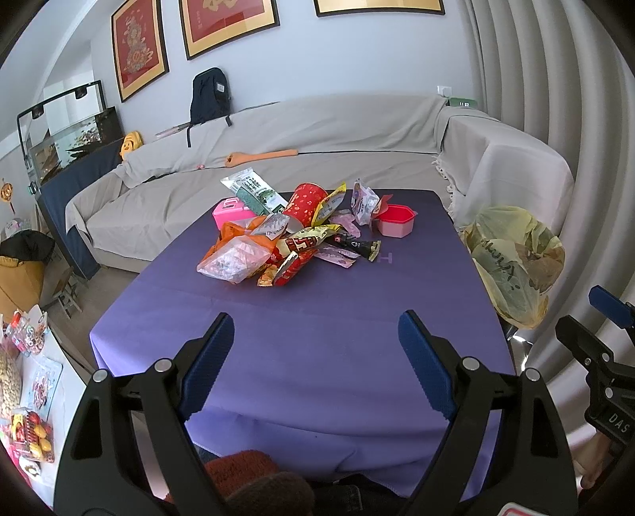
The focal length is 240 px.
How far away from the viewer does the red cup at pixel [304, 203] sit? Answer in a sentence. The red cup at pixel [304, 203] sits about 16.6 inches away.
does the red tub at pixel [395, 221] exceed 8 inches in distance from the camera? Yes.
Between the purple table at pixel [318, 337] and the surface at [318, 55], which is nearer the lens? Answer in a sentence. The purple table at pixel [318, 337] sits closer.
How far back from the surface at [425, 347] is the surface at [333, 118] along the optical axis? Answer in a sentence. It's 37.2 inches farther away.
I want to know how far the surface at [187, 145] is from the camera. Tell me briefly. Looks like 50.6 inches.
